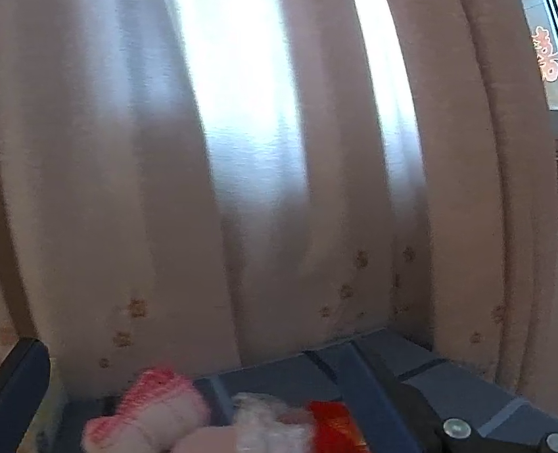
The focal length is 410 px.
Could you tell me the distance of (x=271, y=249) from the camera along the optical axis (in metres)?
0.394

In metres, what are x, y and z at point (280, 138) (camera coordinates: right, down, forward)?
(0.003, -0.084, 0.382)

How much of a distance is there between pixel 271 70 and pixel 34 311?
0.321m

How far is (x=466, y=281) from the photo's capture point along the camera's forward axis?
1.140 ft

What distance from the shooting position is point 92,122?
1.003ft

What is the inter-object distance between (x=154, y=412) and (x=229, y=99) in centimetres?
27.4

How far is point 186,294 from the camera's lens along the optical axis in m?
0.363

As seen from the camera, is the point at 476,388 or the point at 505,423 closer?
the point at 505,423

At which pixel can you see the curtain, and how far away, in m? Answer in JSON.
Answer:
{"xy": [162, 73], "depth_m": 0.321}

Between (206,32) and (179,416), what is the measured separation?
0.333m

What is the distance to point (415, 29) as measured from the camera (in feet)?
1.042

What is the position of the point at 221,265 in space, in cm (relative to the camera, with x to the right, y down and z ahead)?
(-5.2, 3.6, 37.0)

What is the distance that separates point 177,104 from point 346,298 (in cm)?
26.1

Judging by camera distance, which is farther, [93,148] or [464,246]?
[464,246]

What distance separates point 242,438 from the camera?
0.656 ft

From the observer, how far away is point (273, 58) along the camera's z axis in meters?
0.370

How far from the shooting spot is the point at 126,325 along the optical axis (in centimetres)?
34.9

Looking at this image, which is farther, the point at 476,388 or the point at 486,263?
the point at 486,263
